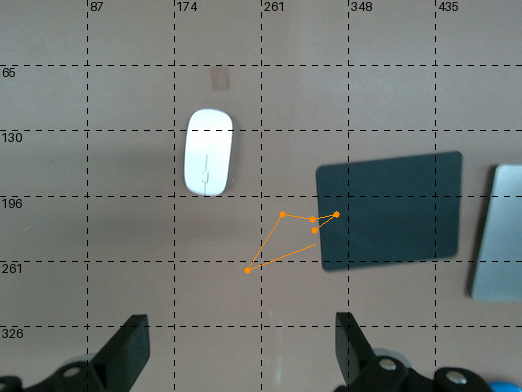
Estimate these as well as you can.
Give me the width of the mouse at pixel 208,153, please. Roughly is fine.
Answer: Something like 6 centimeters.
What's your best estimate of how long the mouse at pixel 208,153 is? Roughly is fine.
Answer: 11 centimeters end to end.
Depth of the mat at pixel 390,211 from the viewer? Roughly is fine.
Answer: 46 centimeters from the camera.
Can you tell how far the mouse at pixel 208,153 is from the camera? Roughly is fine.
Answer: It's roughly 41 centimeters from the lens.
